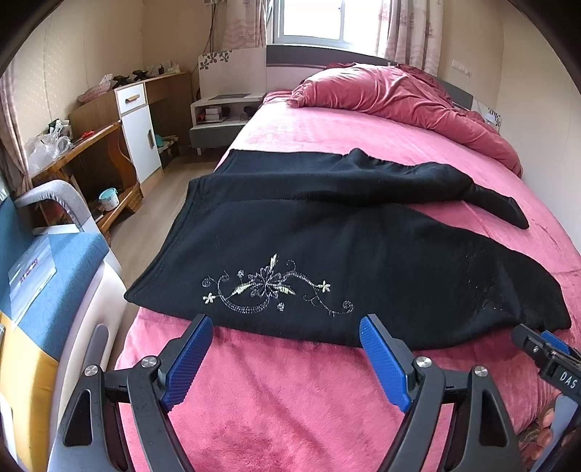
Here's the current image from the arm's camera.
Not the pixel distance, the real one: how far is the floral embroidery seen at (x=272, y=286) from the point at (x=328, y=221), in centimeters?
roughly 12.1 cm
Please determine how far apart the pink bed seen at (x=290, y=417) and the point at (x=249, y=224) are. Report lengths in centimeters.
They're about 23.2 cm apart.
So is the floral embroidery seen at (x=272, y=286) further from the camera than 19 cm, would you say?
yes
Camera-to-point at (x=221, y=316) range, in centimeters?
About 21.1 cm.
How far would I have to move to get from the point at (x=196, y=84) to the point at (x=251, y=350) in a straight line, in centimeters?
Estimated: 210.2 cm.
Relative to the camera, is the pink bed seen at (x=290, y=417) farther off than the point at (x=229, y=104)?
no
